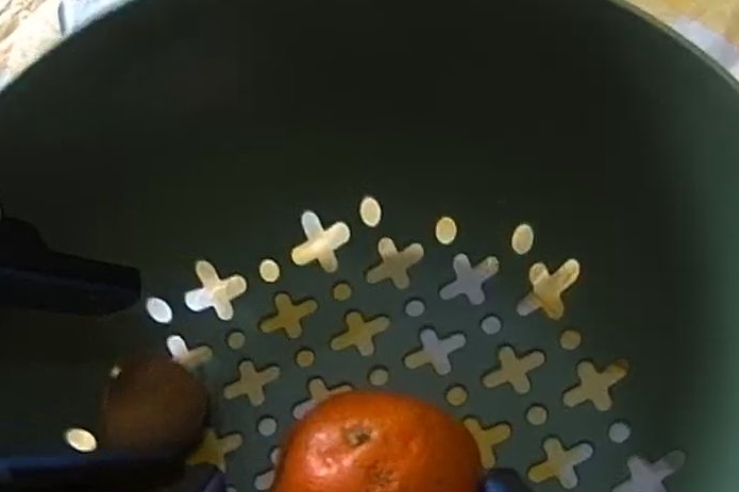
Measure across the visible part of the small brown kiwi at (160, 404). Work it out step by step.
Physical size ≈ 2.7 cm
Endpoints: (102, 399), (207, 409)
Size in pixels = sqrt((207 - 102)^2 + (409 - 399)^2) = 105 px
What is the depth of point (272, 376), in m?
0.210
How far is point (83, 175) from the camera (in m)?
0.182
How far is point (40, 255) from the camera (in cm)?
15.8
